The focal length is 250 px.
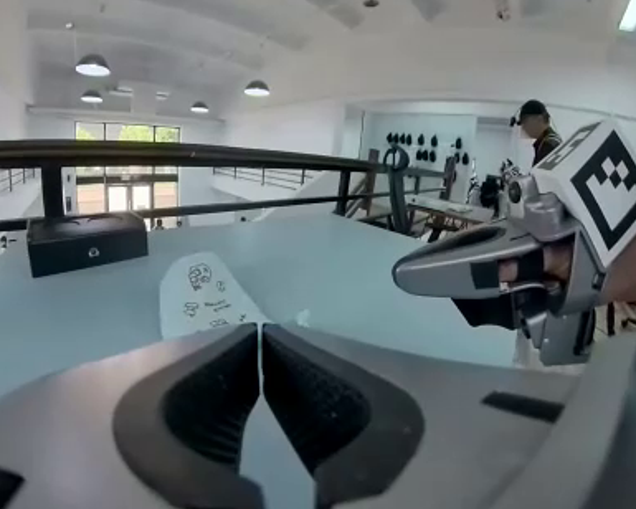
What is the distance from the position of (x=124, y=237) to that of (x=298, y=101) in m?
5.85

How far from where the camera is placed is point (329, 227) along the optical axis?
0.94 m

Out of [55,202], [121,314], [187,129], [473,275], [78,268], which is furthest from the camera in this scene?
[187,129]

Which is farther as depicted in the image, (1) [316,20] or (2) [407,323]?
(1) [316,20]

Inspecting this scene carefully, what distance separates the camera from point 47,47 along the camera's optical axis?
5.972 feet

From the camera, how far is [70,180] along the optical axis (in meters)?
3.74

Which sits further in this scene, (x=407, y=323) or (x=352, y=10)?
(x=352, y=10)

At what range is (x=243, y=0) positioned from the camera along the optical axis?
267.4 centimetres

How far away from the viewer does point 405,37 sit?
354.2cm

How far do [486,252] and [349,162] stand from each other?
53.26 inches

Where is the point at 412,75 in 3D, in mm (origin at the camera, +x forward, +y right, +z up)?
(3907, 1919, 3191)

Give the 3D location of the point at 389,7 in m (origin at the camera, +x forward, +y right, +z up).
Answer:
(2.982, 1.452, 3.968)

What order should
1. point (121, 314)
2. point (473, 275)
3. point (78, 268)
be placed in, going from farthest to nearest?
point (78, 268), point (121, 314), point (473, 275)

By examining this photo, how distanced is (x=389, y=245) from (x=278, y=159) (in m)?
0.56

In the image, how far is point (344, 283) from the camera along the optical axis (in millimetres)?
542

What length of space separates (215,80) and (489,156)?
22.529ft

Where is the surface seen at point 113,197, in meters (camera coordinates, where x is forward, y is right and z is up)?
(4.421, -4.674, 1.155)

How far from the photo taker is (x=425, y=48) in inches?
139.21

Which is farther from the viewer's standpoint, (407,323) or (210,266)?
(407,323)

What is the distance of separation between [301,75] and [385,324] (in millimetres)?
5990

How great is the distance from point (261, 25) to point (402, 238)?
5.02 meters

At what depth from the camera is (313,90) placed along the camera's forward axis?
4842mm

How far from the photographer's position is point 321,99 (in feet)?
16.11
